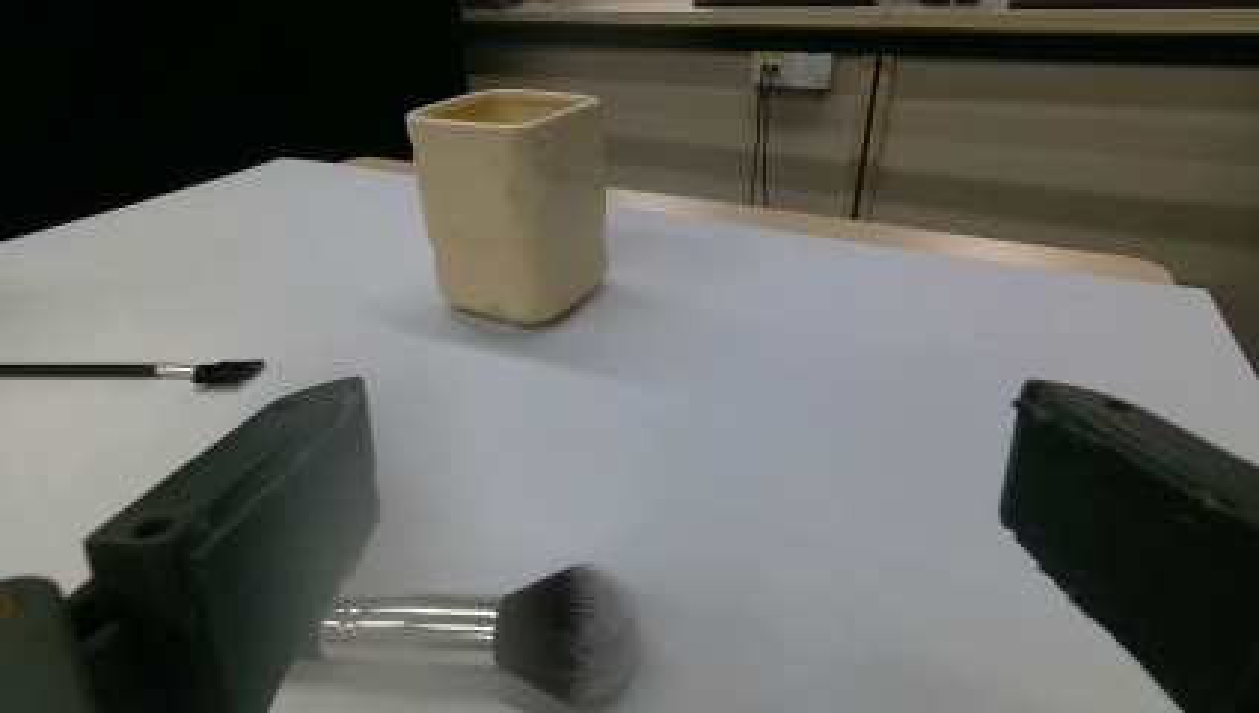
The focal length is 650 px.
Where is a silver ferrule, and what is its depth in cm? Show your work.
Location: (378, 622)
Edges: (407, 599), (409, 646)
Size in pixels = sqrt((409 - 407)**2 + (646 - 599)**2) = 47 px
True size ~ 1.3 cm
Depth = focal length * true size / size in pixels = 650 * 1.3 / 47 = 18.0 cm
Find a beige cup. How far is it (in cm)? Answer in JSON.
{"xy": [506, 141], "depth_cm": 29.5}
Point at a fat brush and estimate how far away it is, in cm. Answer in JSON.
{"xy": [556, 631], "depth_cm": 16.9}
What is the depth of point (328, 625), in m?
0.18
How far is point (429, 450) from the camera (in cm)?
26.8
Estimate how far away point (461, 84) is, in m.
1.41
